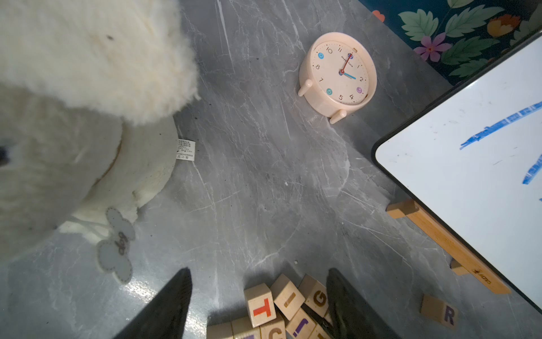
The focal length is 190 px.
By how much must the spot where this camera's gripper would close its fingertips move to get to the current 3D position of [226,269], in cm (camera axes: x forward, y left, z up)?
(14.6, 4.6, -6.7)

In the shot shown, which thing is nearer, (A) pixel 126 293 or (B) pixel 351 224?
(A) pixel 126 293

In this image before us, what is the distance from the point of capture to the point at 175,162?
9.77 inches

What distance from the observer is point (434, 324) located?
306 mm

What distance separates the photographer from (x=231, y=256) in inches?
9.65

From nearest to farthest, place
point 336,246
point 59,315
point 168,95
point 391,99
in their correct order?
point 168,95
point 59,315
point 336,246
point 391,99

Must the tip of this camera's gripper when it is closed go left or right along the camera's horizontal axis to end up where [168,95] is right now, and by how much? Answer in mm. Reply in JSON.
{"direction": "left", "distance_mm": 37}

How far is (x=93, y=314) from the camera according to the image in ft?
0.658

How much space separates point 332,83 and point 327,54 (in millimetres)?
47

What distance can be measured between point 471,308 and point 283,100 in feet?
1.541

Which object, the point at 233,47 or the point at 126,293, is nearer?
the point at 126,293

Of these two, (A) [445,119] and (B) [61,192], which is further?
(A) [445,119]

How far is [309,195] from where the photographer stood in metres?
0.289

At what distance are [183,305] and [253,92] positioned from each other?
0.906 ft

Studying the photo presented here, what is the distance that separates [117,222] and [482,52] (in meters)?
0.642

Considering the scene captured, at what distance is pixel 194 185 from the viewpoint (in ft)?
0.816

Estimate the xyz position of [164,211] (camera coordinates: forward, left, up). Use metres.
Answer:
(0.235, 0.120, -0.048)

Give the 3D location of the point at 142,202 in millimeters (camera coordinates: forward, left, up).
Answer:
(217, 136, -34)

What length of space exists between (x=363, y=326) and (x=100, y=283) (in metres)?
0.262

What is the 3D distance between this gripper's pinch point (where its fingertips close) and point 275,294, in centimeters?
16.4

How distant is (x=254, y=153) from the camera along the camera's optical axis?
10.94 inches

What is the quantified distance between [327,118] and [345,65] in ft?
0.269

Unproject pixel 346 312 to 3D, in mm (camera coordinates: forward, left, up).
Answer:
(79, -35, -56)

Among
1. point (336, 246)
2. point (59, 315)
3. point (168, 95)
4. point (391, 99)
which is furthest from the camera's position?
point (391, 99)

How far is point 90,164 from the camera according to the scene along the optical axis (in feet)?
0.324

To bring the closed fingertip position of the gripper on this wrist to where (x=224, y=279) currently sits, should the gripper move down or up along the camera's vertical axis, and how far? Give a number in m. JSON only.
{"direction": "down", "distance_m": 0.078}

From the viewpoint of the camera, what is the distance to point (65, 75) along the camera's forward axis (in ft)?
0.200
